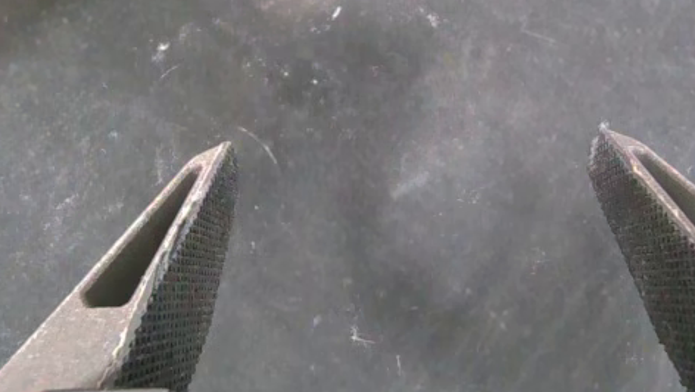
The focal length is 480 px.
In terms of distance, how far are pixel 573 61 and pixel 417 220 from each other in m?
0.12

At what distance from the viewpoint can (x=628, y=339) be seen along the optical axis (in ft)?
0.76

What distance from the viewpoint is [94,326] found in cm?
6.9

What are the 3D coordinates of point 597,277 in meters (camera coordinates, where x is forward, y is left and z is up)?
(0.232, -0.125, -0.041)

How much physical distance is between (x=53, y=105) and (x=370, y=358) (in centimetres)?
17.7

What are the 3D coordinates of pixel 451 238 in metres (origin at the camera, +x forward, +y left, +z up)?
(0.225, -0.050, -0.020)

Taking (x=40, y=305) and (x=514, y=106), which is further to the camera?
(x=514, y=106)

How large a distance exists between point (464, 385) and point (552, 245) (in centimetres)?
7.9

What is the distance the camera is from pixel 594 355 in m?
0.23

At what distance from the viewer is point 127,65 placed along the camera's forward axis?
0.21 meters

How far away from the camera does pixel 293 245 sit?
21.7cm

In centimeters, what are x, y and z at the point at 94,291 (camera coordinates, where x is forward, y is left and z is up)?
(7.5, 3.8, -1.4)

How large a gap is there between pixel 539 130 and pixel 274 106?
0.13 m

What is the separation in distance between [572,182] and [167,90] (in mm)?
199

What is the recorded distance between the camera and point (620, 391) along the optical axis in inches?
9.06

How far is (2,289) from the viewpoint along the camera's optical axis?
0.671 feet

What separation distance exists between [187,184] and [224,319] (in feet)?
0.43

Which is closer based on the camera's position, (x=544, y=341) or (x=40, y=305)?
(x=40, y=305)

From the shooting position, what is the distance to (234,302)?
8.40 inches

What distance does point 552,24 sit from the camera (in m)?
0.24

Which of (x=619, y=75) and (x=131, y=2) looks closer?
(x=131, y=2)
